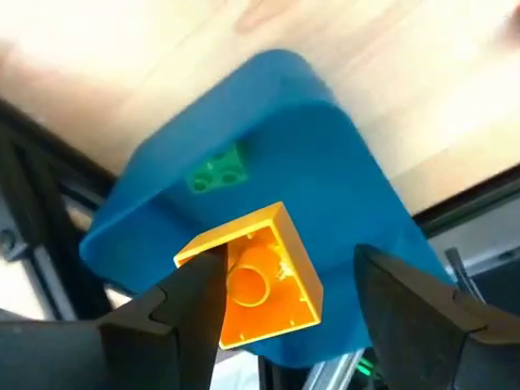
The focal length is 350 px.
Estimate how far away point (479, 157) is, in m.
0.212
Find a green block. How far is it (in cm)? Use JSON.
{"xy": [221, 172], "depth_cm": 17.6}
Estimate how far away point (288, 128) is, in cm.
18.9
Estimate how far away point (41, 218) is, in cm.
15.4
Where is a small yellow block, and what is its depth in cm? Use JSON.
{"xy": [274, 285], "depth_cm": 10.8}
